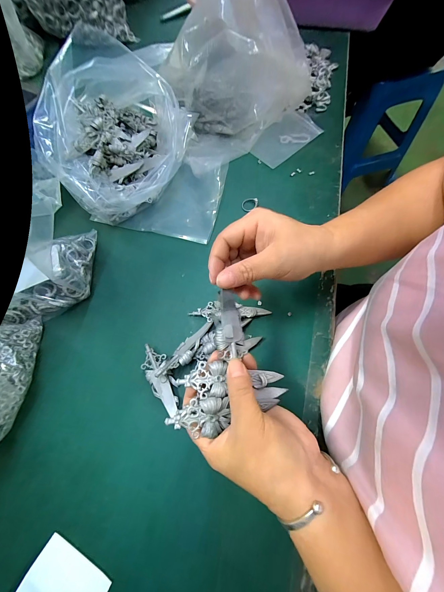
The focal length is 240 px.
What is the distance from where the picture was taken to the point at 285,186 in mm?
392

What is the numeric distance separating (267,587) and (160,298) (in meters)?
0.319

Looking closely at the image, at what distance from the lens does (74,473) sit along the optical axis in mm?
265

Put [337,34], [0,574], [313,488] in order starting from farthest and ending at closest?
1. [337,34]
2. [0,574]
3. [313,488]

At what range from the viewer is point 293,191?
0.387 meters

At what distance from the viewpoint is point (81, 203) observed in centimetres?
34.7

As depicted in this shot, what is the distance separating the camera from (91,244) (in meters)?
0.364

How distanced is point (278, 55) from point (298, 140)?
0.413 feet

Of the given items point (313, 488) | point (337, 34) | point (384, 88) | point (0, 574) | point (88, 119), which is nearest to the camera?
point (313, 488)

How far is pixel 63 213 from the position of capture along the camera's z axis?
1.213 feet

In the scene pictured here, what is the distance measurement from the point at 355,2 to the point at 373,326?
2.120 feet

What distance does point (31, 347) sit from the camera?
11.88 inches

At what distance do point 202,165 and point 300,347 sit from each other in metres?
0.327

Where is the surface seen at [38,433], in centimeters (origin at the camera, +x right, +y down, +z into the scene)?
(-21.2, 15.8, 28.2)

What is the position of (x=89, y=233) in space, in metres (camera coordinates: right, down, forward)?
(-0.205, -0.097, 0.373)

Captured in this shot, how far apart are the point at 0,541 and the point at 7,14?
0.849 m

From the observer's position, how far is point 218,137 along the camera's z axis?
0.428 meters

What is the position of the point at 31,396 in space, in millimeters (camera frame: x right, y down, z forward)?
(-233, 123, 298)

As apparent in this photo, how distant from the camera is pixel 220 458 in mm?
189

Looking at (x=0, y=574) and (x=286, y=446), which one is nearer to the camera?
(x=286, y=446)

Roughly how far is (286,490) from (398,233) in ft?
0.811

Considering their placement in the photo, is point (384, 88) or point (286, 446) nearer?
point (286, 446)

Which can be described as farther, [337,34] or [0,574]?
[337,34]
